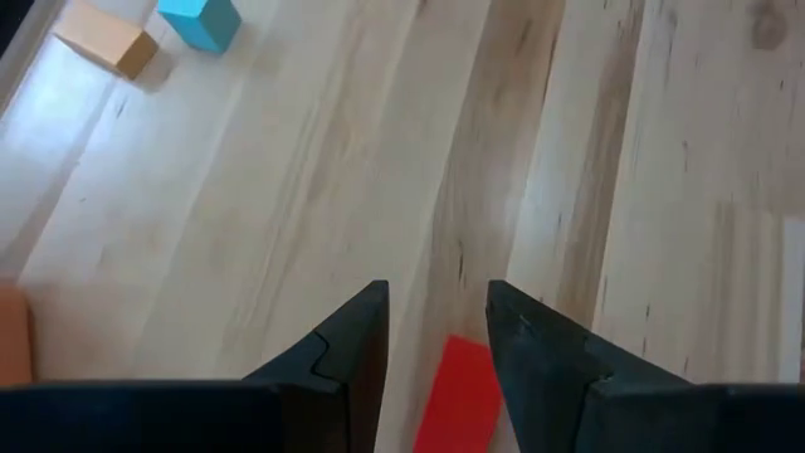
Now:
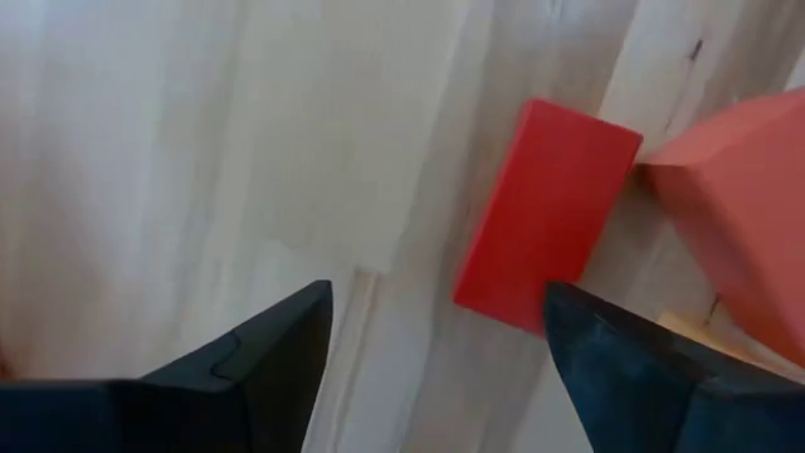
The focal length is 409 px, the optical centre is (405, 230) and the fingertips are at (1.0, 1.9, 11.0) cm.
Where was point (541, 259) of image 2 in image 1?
[458, 448]
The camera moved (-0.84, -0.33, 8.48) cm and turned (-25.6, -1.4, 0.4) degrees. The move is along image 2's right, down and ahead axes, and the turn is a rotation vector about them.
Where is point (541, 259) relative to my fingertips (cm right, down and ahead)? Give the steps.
In image 1: (458, 448)
Lens distortion: small
With the camera's turn undone = (458, 448) rotated by (25.6, 1.4, -0.4) degrees = (462, 248)
Parallax in x = 462 - 541 = -79 px
Pixels from centre = 462 - 405 = 57 px
Depth = (focal length · move right - pixels from centre · move ahead) / parallax = (409 · (-0.84) - 57 · 8.48) / (-79) = (-343.56 - 483.36) / (-79) = -826.92 / (-79) = 10.5 cm
Right of the camera = (x - centre x) · depth / focal length = (541 - 405) · 10.5 / 409 = 3.5 cm
Down from the camera = (y - centre y) · depth / focal length = (259 - 230) · 10.5 / 409 = 0.7 cm
Offset = (right, down, depth) - fingertips = (3.5, 0.7, 10.5) - (1.0, 1.9, 11.0) = (2.5, -1.2, -0.5) cm
Between the fingers? maybe
